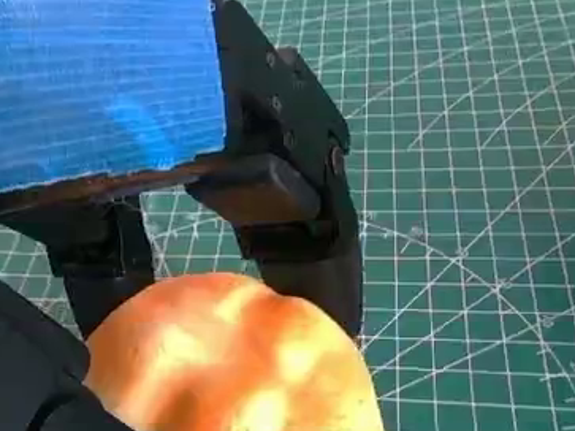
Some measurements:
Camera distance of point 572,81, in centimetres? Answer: Roughly 24.6 cm
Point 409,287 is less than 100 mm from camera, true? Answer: Nope
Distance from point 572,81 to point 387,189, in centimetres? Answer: Roughly 8.5 cm
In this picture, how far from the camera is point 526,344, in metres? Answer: Roughly 0.176 m
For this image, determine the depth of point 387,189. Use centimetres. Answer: Roughly 21.9 cm
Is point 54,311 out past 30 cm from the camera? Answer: Nope
